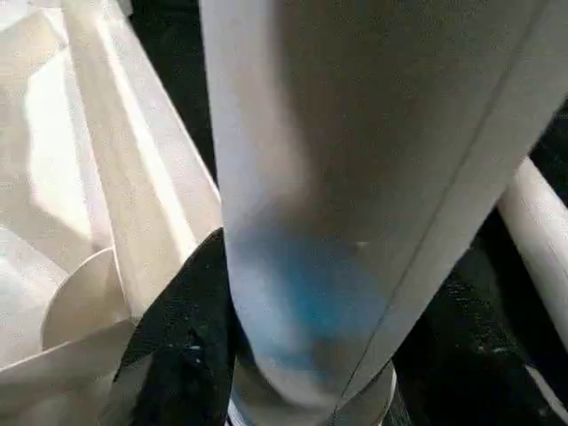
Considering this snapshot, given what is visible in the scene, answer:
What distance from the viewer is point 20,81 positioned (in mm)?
352

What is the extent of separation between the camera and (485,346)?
62 mm

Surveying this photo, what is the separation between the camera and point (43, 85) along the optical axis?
350mm

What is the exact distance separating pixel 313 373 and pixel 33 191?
0.278m

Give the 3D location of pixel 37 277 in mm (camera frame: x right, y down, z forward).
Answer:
(-157, 39, 221)

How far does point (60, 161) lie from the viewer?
285 mm

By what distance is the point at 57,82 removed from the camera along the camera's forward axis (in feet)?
1.163

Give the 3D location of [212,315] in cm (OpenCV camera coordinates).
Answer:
(-1.5, 2.0, 7.1)

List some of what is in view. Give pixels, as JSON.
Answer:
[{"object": "tube", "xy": [355, 177]}]

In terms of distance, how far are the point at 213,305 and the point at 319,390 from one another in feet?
0.107

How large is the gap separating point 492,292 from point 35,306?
284 millimetres

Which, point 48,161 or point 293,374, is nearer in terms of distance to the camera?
point 293,374

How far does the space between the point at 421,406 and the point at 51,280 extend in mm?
230

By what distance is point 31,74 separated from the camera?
361mm

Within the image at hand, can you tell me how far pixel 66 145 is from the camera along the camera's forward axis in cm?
29.6

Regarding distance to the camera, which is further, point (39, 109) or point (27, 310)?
point (39, 109)

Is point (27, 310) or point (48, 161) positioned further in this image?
point (48, 161)

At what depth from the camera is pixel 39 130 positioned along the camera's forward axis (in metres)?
0.307
